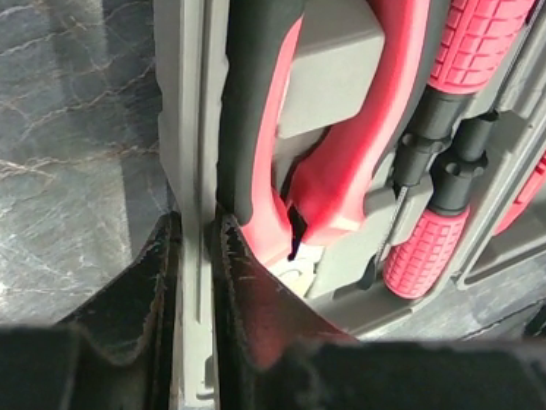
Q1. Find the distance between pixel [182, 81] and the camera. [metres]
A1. 0.105 metres, roughly.

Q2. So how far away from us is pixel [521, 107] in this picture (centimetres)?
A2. Estimated at 18.4 centimetres.

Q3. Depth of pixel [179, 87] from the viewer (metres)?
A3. About 0.106 metres from the camera.

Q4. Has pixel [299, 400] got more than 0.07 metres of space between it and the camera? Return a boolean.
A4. false

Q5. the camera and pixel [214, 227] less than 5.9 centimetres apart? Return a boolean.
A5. false

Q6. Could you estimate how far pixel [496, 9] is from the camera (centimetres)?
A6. 13.3 centimetres.

